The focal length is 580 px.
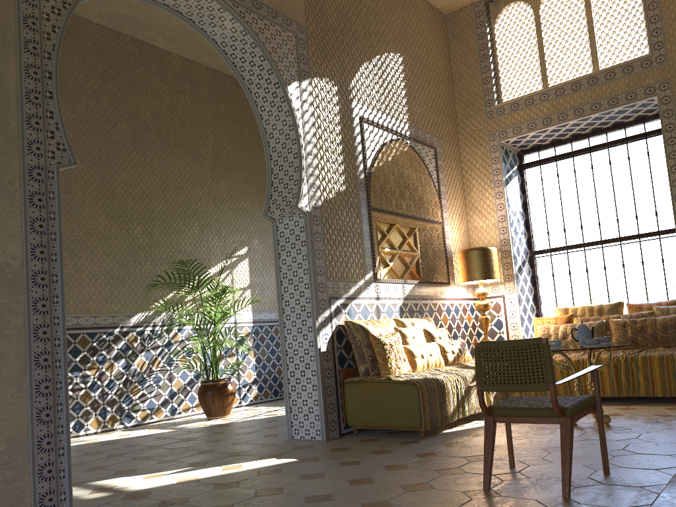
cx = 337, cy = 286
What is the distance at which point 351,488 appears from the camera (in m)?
5.18

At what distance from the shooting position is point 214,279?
41.3ft

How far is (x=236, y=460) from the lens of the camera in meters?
6.95

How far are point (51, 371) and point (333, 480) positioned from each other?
2728 mm

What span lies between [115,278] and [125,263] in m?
0.39

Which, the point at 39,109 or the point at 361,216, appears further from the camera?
the point at 361,216

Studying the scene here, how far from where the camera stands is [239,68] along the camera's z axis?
321 inches

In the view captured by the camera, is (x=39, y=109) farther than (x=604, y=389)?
No

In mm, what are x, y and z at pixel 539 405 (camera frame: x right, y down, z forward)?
(1676, 988, 4859)

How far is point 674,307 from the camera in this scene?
30.4 ft

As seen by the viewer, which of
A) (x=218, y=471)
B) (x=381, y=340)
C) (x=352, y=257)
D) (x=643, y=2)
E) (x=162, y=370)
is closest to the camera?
(x=218, y=471)

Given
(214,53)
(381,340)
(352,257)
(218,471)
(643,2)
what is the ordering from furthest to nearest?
(214,53) > (643,2) > (352,257) > (381,340) > (218,471)

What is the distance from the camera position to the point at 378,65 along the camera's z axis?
10.0 meters

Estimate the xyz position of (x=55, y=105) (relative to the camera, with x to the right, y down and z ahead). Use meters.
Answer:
(-2.61, -1.67, 5.41)

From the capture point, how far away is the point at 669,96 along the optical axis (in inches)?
384

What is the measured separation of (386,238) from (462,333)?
8.61ft

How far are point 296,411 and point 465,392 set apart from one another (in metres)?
2.37

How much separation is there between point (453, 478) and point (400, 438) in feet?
7.63

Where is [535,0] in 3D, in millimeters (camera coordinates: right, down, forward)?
(3863, -5603, 11459)

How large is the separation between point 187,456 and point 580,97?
356 inches

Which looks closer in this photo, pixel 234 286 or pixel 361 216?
pixel 361 216

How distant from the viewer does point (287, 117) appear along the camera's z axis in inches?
322

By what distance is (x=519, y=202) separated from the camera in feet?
39.6
